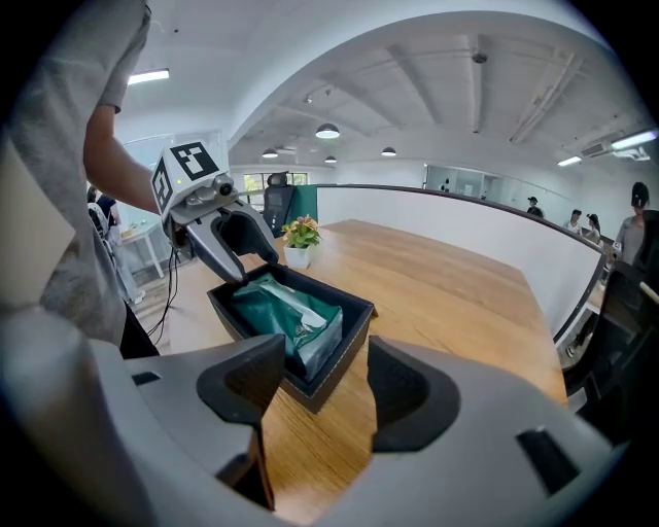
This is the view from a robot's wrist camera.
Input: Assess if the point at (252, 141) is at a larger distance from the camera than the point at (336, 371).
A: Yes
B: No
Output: A
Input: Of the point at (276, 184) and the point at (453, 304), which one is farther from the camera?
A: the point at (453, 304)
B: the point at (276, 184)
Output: B
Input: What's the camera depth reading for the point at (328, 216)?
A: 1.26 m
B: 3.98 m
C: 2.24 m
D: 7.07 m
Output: A
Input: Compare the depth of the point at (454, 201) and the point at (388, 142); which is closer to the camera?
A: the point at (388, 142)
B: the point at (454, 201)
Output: B
